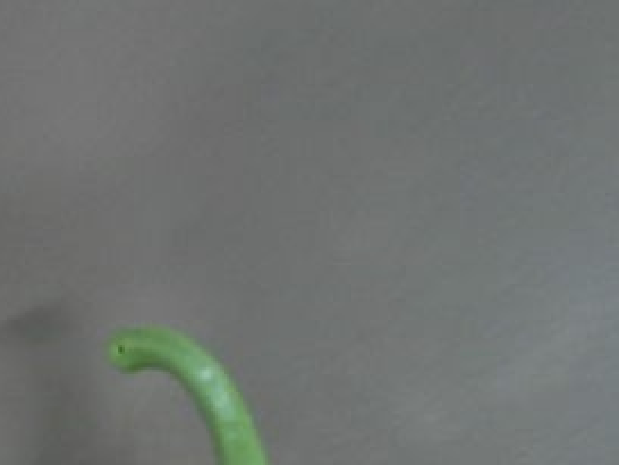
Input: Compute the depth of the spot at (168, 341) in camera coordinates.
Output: 14.9 centimetres
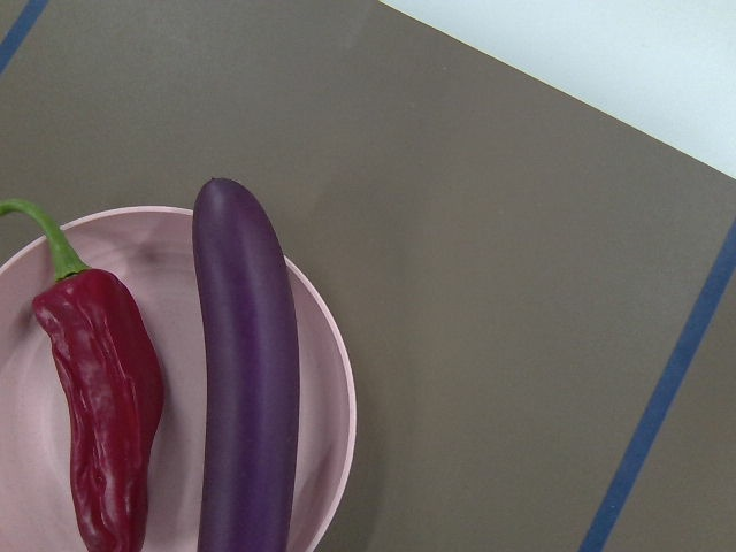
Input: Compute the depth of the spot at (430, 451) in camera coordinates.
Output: 26.9 centimetres
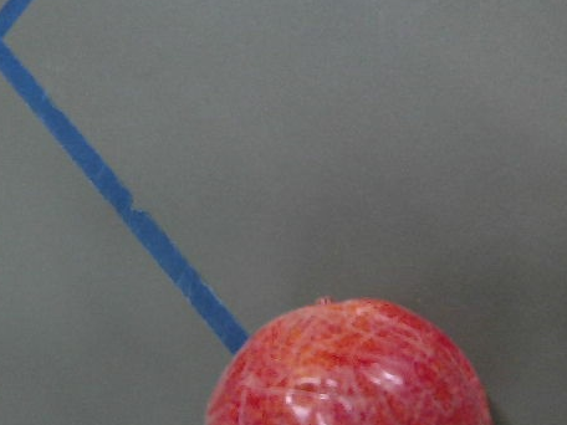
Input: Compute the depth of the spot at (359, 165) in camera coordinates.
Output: 19.9 centimetres
